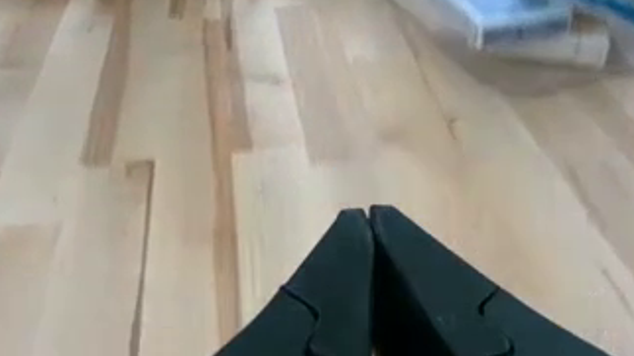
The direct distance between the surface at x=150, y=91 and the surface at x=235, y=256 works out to 16.7 cm.
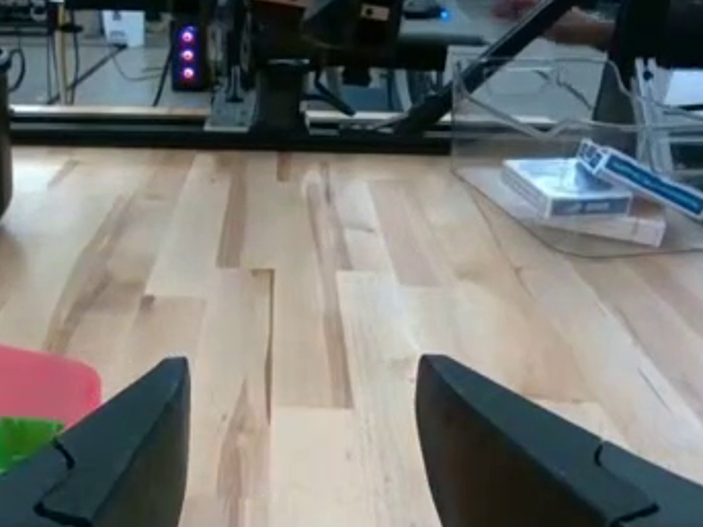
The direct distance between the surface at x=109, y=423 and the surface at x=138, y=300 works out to 36.7 cm.
